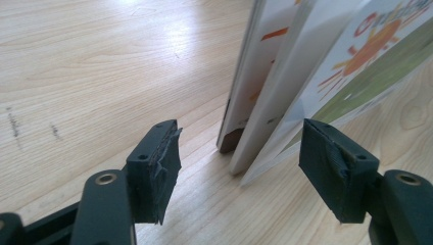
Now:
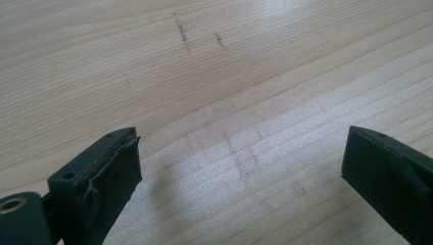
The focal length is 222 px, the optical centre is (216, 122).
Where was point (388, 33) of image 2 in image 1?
[198, 112]
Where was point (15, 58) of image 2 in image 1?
out of view
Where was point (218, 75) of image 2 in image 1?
[49, 167]
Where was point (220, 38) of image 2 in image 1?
[56, 129]
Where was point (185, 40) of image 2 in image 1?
[17, 135]
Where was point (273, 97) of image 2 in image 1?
hidden
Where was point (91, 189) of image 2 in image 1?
on the gripper
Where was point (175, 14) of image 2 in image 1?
[8, 109]
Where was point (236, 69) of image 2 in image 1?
[69, 159]
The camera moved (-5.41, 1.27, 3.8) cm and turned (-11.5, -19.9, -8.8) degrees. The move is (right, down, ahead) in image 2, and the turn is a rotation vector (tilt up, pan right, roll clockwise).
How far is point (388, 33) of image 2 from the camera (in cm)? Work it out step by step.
Same point in image 1: (198, 112)
Lens distortion: small
Corrected for the turn = (198, 112) rotated by (11.5, 19.9, 8.8) degrees = (283, 68)
Parallax in x = 283 - 388 = -105 px
Pixels from centre = 283 - 216 = 67 px
Depth = (focal length * move right - pixels from centre * move ahead) / parallax = (222 * (-5.41) - 67 * 3.8) / (-105) = (-1201.02 - 254.6) / (-105) = -1455.62 / (-105) = 13.9 cm
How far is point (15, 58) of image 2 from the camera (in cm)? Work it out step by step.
Same point in image 1: out of view, so can't triangulate
Depth by eye ≈ 15.5 cm
